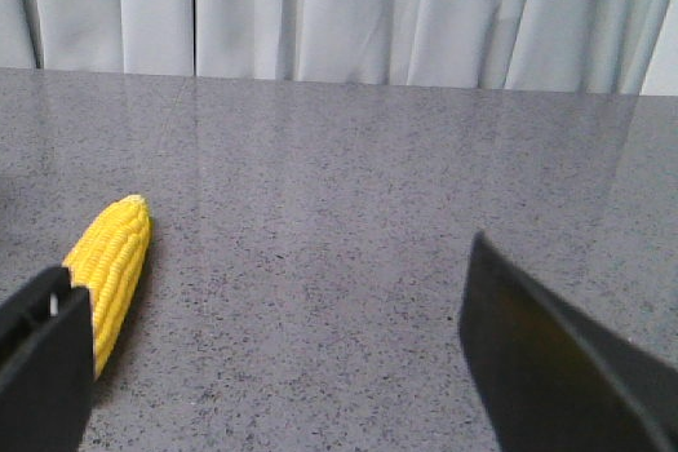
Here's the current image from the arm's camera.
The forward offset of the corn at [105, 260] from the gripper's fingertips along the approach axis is 0.25 metres.
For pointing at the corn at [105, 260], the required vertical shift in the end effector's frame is down.
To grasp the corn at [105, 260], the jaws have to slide left.
